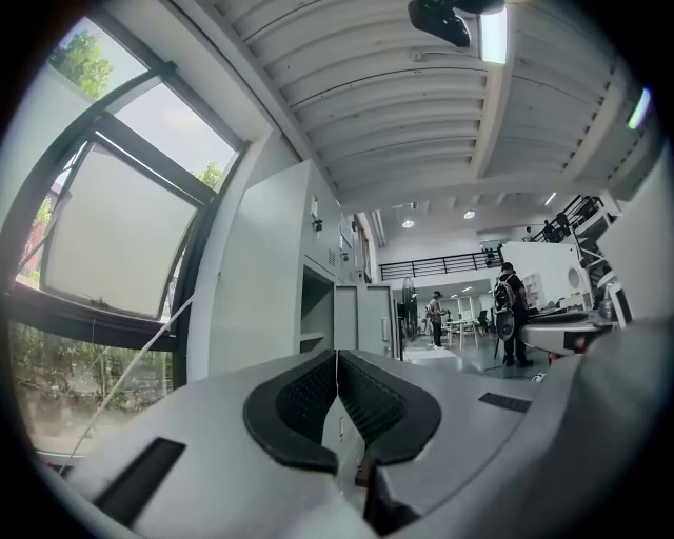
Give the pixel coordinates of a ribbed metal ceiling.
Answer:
[400, 106]

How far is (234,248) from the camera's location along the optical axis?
592 millimetres

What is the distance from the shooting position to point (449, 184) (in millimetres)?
1518

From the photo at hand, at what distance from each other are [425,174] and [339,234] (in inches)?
66.87

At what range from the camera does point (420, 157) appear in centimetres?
148.5

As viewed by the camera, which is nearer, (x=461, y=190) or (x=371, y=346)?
(x=371, y=346)

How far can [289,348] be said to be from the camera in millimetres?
364

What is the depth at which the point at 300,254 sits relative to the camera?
455mm

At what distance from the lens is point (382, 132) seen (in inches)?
49.66

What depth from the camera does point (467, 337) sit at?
3600mm

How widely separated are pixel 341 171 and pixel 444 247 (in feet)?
19.441

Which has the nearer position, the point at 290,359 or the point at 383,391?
the point at 383,391

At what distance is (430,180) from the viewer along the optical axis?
161.7 cm

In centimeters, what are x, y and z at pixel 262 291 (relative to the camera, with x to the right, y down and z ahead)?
(-22.9, 6.5, 45.6)

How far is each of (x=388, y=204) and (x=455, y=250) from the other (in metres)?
5.473

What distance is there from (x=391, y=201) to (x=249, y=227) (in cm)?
179.6

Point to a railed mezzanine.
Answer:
(437, 266)

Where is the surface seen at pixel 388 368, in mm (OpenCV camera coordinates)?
(27, 53, 75)

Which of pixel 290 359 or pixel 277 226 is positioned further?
pixel 277 226
